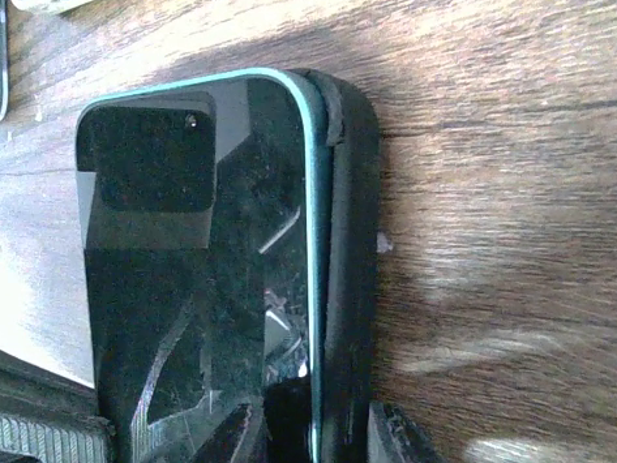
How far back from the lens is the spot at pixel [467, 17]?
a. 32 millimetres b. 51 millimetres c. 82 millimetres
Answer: c. 82 millimetres
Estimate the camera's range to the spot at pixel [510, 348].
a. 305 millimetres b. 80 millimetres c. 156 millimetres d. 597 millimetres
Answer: b. 80 millimetres
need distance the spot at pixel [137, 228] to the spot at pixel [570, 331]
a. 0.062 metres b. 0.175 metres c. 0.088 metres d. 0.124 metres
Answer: c. 0.088 metres
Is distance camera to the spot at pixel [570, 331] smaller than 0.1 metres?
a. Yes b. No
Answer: a. Yes
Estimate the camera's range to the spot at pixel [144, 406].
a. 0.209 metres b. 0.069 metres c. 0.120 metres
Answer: c. 0.120 metres
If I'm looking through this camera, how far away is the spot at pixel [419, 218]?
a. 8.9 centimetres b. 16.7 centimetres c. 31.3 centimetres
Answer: a. 8.9 centimetres
